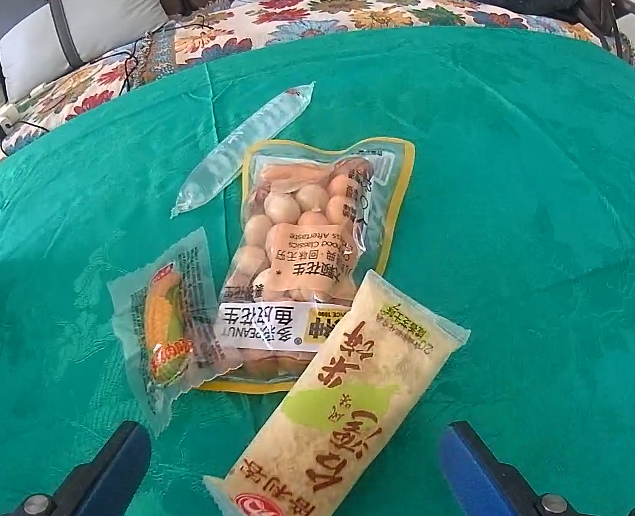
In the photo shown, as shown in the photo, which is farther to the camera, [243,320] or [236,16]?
[236,16]

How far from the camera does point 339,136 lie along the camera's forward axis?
0.802 feet

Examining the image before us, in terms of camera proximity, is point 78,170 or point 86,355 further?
point 78,170

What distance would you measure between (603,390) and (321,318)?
13.1 centimetres

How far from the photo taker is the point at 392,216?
0.587 feet

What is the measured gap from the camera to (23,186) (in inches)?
11.17

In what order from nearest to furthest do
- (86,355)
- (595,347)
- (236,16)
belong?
(595,347) < (86,355) < (236,16)

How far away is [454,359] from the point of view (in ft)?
0.462

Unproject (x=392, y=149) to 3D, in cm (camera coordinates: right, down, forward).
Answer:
(4.0, -5.8, 19.1)

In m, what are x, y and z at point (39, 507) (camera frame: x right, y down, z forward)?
(-0.061, 0.052, 0.050)

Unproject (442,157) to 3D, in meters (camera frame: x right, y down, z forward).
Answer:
(0.078, -0.065, 0.222)

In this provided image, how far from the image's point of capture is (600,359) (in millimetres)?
131

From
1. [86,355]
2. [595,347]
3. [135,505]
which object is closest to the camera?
[135,505]

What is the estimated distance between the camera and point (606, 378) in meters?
0.125

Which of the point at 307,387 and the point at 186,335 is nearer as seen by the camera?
the point at 307,387

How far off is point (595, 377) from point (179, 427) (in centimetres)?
18.4

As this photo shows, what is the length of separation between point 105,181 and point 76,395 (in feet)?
0.568

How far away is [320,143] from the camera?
240mm

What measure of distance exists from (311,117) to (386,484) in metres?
0.240

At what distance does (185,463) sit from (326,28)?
74.1 centimetres

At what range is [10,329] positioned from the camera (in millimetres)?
175

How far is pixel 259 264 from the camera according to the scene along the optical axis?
15.5 centimetres
